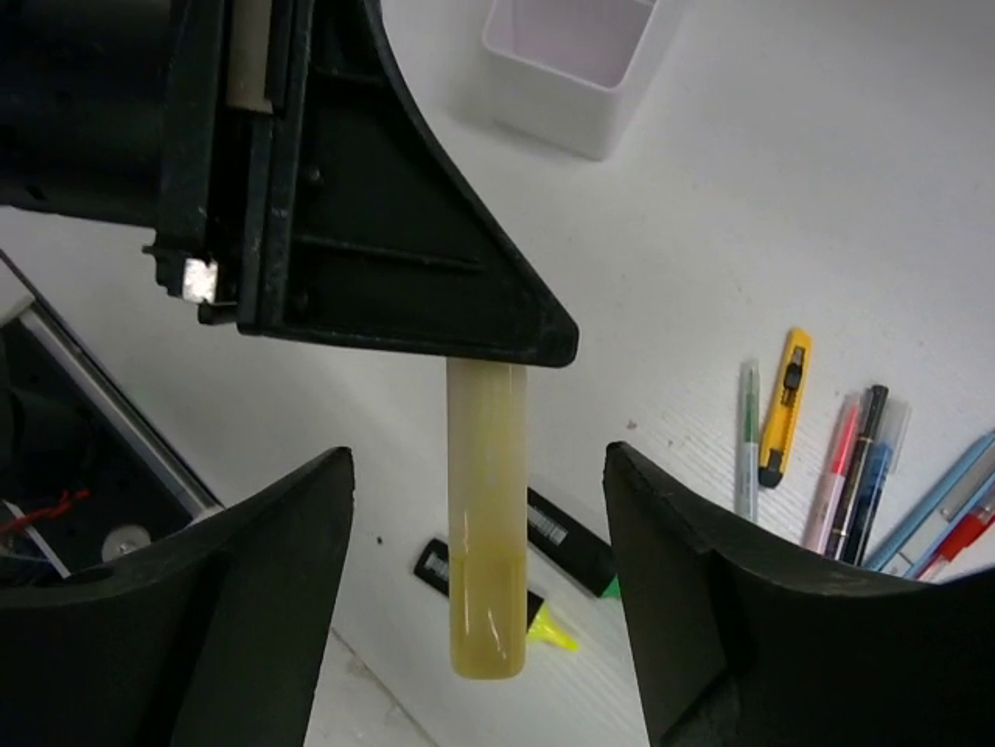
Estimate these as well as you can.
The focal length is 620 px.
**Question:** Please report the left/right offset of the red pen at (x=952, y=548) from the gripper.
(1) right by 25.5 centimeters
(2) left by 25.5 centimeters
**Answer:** 1

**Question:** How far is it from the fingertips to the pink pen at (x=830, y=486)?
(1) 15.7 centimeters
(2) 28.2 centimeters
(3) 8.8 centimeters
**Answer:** 2

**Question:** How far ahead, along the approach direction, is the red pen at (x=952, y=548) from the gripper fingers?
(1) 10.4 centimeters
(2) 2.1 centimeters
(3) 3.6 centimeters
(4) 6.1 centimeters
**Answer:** 4

